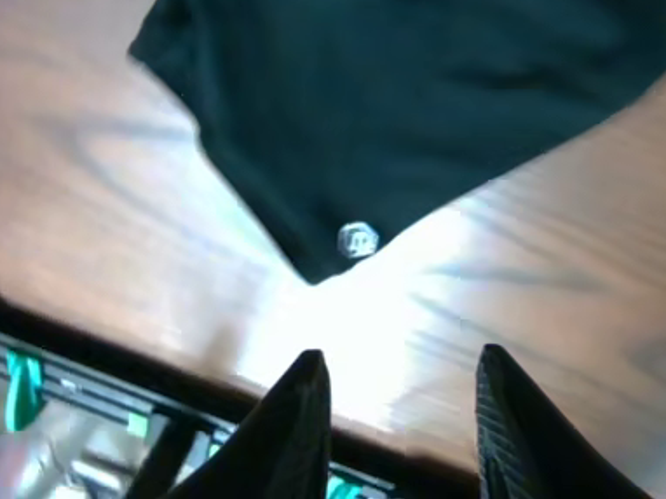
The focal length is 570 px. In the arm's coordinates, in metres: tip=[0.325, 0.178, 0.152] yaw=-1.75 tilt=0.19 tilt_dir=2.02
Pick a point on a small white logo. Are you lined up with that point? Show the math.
Small white logo: at (354, 238)
Where the gripper would land: (463, 67)
Offset right in the image: about -0.050 m
Offset up in the image: about -0.093 m
Image right, in the arm's axes = (cos(yaw), sin(yaw)) = (cos(-1.75), sin(-1.75)) = (-0.178, -0.984)
Image up, in the arm's axes = (-sin(yaw), cos(yaw)) = (0.984, -0.178)
Move = offset right * image right + offset up * image up = -0.050 * (-0.178, -0.984) + (-0.093) * (0.984, -0.178) = (-0.083, 0.066) m
New position = tip + move = (0.325, 0.178) + (-0.083, 0.066) = (0.242, 0.244) m
Distance to move = sqrt((-0.083)^2 + 0.066^2) = 0.106 m
Lined up (within 0.02 m)? 0.106 >= 0.02, so no
